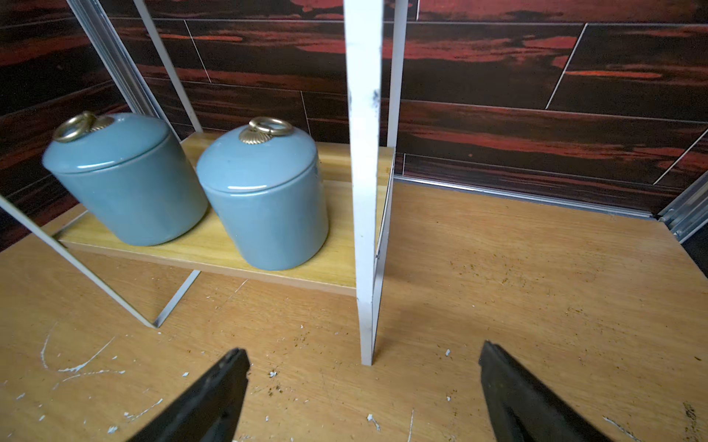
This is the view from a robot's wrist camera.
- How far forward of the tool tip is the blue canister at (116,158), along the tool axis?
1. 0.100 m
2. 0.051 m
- 1
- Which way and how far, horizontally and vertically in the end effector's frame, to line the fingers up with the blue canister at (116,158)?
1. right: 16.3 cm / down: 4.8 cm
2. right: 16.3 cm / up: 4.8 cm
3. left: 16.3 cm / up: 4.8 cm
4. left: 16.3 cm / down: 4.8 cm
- 3
